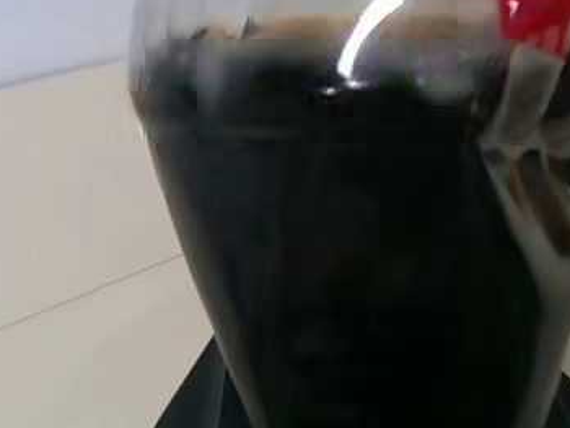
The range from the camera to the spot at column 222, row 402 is 0.068 metres.
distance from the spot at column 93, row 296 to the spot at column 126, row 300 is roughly 0.016 metres
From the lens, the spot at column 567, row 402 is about 0.073 metres away.
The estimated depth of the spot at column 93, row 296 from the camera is 0.272 metres.
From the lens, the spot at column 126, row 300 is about 0.267 metres away.
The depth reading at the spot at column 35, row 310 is 0.267 metres.
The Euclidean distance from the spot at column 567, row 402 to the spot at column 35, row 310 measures 0.238 metres.
